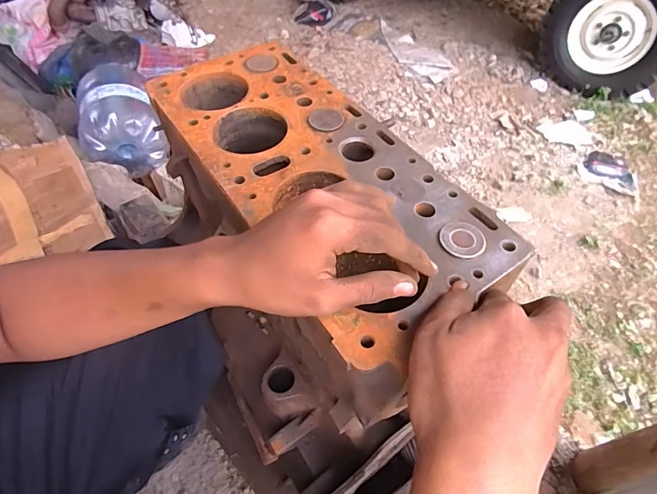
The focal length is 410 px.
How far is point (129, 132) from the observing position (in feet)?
3.67

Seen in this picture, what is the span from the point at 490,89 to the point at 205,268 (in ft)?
8.46

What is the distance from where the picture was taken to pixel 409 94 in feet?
7.90

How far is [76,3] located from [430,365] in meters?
1.96

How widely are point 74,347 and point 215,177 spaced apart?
0.609 ft

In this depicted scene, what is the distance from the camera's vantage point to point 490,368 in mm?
221

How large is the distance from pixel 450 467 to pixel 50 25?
2099 mm

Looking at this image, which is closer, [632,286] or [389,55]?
[632,286]

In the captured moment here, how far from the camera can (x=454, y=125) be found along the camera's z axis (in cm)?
223.7

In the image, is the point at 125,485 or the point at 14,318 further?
the point at 125,485

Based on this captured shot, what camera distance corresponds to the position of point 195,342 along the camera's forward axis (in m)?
0.43

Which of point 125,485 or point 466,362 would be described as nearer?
point 466,362

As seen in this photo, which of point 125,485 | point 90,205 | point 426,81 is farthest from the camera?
point 426,81

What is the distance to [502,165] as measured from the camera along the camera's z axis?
204.5 centimetres

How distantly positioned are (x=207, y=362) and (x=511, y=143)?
6.952 feet

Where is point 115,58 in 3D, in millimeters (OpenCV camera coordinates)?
(-738, -652, 1407)

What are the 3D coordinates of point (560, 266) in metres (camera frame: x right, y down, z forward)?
(0.918, 0.078, 1.609)

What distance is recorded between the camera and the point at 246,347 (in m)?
0.56

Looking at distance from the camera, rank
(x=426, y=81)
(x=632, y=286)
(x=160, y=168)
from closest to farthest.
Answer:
(x=160, y=168) → (x=632, y=286) → (x=426, y=81)

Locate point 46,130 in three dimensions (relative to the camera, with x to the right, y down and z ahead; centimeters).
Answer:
(-81.9, -33.9, 117.7)

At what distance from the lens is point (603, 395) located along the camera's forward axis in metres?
1.21

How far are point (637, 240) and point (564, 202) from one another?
1.039ft

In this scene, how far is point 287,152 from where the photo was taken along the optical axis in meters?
0.40
